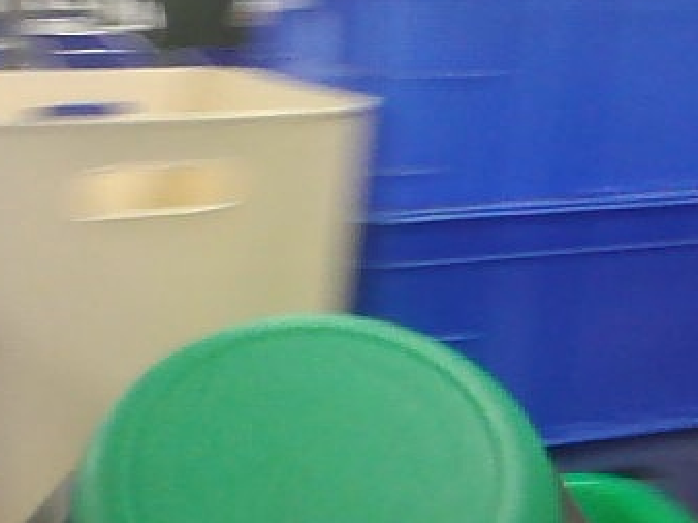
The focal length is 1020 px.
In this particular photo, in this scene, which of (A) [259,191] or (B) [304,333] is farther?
(A) [259,191]

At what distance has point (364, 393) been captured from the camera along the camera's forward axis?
0.082m

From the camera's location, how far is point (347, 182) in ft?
1.861

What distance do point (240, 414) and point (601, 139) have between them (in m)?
0.598

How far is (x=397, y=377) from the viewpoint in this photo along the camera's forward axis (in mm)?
83

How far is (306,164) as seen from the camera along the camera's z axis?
546 millimetres

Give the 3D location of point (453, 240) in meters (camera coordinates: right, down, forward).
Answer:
(0.063, -0.012, 0.624)

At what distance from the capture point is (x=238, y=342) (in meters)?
0.087

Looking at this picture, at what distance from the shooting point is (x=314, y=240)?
0.564 meters

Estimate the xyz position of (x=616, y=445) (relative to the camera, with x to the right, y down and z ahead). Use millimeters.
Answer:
(184, 127, 710)

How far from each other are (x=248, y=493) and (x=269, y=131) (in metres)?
0.460

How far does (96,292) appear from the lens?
51.0 centimetres

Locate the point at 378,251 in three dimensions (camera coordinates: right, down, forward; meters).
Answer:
(0.018, -0.006, 0.606)

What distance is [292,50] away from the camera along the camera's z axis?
2.187ft

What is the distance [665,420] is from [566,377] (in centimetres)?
9.3

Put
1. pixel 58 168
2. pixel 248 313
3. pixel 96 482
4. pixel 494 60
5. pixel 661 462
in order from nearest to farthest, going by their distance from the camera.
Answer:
pixel 96 482 < pixel 58 168 < pixel 248 313 < pixel 494 60 < pixel 661 462

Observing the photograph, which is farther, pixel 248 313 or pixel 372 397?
pixel 248 313

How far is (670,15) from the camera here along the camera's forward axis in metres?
0.639

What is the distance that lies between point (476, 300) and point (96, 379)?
24.4cm

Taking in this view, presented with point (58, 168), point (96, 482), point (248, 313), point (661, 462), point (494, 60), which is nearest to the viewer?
point (96, 482)

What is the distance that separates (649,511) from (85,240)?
0.312 metres

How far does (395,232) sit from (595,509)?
0.631 ft
